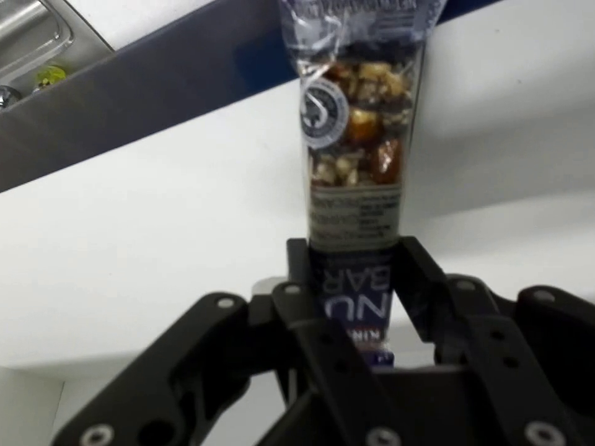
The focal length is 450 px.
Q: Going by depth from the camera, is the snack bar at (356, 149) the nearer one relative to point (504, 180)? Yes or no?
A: yes
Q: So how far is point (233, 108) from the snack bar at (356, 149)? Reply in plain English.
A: Close to 4.8 cm.
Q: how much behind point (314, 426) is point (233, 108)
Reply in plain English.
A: Point (233, 108) is 7.2 cm farther back.
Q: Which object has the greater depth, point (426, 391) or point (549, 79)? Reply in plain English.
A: Point (549, 79), it's more distant.
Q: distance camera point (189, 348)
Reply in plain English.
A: About 10.1 cm from the camera.
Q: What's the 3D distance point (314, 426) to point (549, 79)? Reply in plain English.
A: Around 13.1 cm.
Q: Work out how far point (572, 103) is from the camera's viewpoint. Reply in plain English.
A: Point (572, 103) sits about 15.9 cm away.
